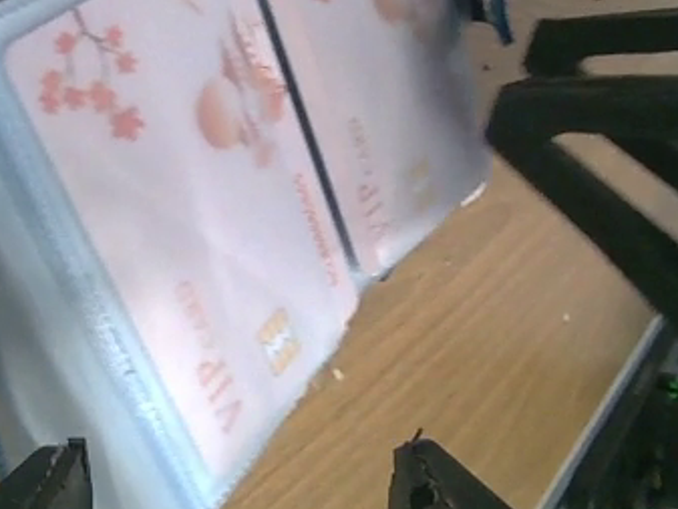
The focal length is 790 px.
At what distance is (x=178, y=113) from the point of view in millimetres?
128

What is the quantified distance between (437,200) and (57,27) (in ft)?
0.39

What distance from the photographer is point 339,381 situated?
20.2 centimetres

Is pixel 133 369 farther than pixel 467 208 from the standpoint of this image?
No

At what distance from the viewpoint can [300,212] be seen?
0.16 m

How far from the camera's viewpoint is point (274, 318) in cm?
15.4

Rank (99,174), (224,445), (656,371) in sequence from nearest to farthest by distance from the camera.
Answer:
(99,174) → (224,445) → (656,371)

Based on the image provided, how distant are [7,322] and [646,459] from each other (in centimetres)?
36.3

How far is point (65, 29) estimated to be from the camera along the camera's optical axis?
10.9 cm

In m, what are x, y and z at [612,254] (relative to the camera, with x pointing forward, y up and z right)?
(0.179, 0.000, 0.058)

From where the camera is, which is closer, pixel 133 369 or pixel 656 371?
pixel 133 369

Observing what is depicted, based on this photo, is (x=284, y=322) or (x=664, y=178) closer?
(x=284, y=322)

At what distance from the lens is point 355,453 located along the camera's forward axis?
21.1 cm

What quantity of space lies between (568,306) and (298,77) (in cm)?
21.8

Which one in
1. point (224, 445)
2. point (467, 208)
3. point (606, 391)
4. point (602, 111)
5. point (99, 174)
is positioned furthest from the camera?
point (606, 391)

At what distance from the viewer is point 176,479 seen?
134 millimetres

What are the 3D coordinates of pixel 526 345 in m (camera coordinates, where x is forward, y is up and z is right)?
(0.306, -0.033, 0.068)

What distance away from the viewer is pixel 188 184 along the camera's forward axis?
132 mm

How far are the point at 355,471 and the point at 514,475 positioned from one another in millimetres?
113

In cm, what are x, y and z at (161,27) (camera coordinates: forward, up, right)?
(12.4, 3.7, -2.9)

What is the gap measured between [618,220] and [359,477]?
0.307 feet

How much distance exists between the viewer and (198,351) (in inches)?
5.41

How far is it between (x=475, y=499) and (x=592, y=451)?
1.042 feet
